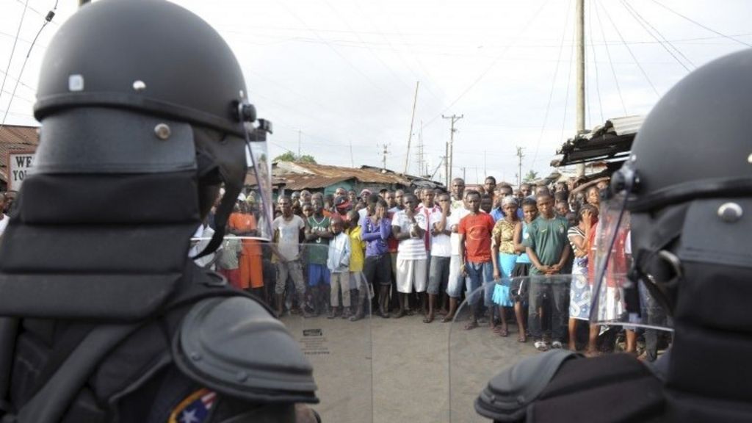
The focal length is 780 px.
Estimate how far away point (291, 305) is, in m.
2.324
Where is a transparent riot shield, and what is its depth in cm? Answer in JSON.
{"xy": [535, 332], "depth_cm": 204.6}
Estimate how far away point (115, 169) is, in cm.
164.6
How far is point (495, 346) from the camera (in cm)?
205.4
